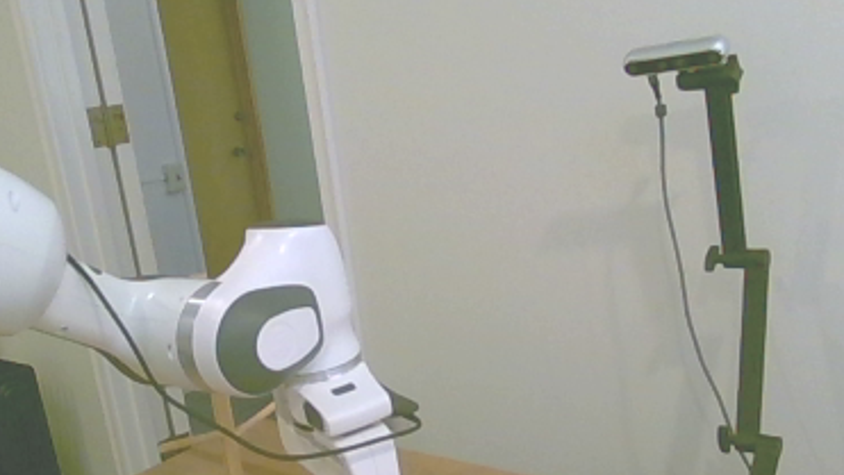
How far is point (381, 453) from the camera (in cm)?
76.3
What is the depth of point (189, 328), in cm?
70.8
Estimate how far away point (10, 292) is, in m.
0.537
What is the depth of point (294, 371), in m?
0.726
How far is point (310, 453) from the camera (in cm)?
86.0
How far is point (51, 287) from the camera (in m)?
0.565
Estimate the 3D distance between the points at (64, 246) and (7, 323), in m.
0.060
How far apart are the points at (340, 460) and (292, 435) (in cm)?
11.3
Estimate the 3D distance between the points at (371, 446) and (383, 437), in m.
0.013
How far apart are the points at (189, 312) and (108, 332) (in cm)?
7.6
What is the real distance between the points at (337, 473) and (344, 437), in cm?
5.8
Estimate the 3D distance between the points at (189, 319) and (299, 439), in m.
0.217
